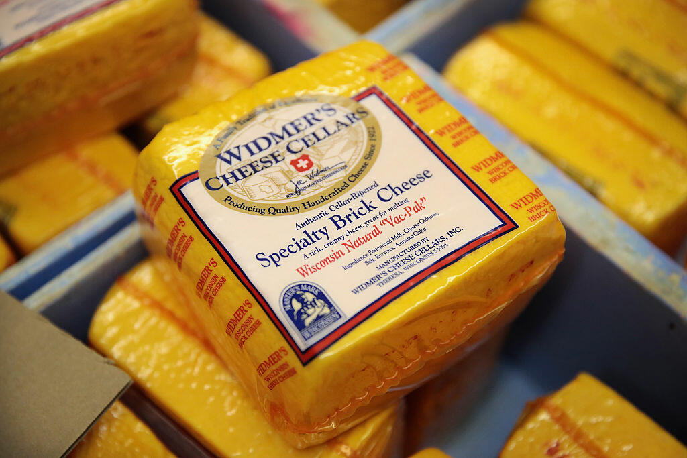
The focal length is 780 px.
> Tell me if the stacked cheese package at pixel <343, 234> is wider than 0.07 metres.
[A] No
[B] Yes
B
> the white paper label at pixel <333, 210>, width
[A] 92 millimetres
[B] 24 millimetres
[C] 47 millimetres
A
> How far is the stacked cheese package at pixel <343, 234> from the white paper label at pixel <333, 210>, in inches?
0.4 inches
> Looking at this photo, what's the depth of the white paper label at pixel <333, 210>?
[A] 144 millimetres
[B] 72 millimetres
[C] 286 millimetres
C
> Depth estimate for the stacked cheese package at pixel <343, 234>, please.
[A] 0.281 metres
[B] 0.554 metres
A
